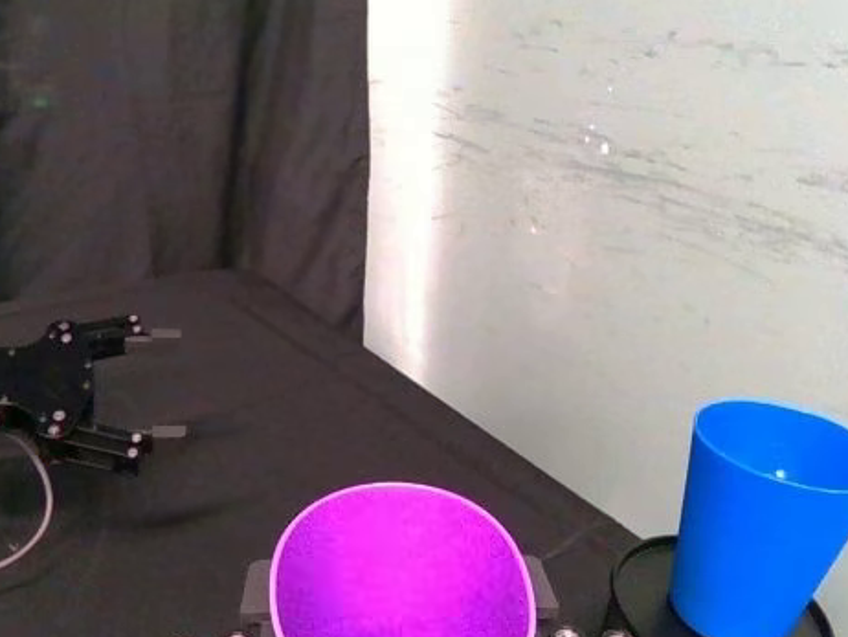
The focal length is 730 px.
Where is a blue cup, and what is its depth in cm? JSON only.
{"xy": [753, 522], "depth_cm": 24.7}
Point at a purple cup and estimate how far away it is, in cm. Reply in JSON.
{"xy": [402, 599], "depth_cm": 17.0}
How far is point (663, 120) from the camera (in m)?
0.701
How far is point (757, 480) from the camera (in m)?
0.240
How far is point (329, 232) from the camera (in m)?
0.957
